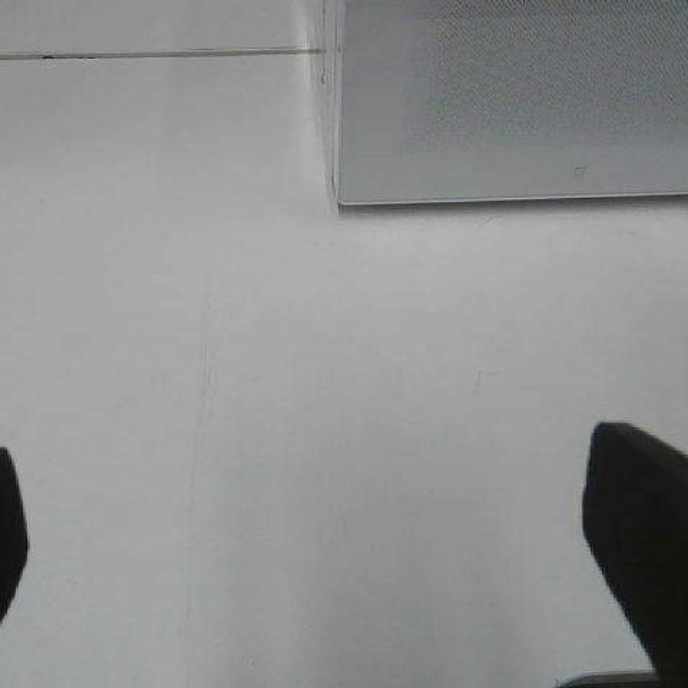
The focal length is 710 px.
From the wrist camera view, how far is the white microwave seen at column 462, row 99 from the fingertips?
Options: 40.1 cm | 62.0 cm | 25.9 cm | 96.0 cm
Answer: 40.1 cm
